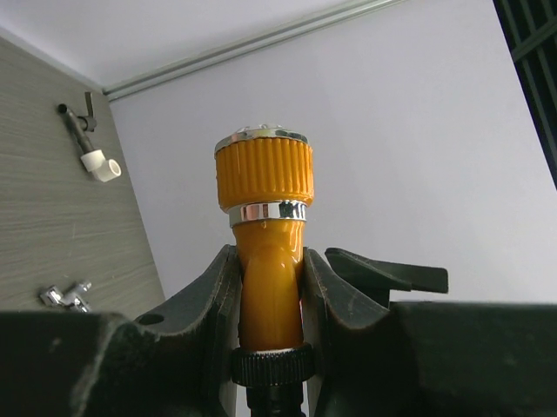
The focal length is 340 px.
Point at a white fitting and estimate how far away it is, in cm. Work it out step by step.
Position in the image: (105, 169)
Endpoints: (87, 153), (114, 178)
Size in pixels = √((114 − 87)² + (178 − 153)²) = 37 px
True size ≈ 6.3 cm
Distance = focal length × true size / size in pixels = 340 × 6.3 / 37 = 57.9 cm
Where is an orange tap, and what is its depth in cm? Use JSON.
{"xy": [264, 161], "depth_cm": 12.3}
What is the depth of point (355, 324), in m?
0.062
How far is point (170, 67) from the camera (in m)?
0.809
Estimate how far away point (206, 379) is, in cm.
7.1
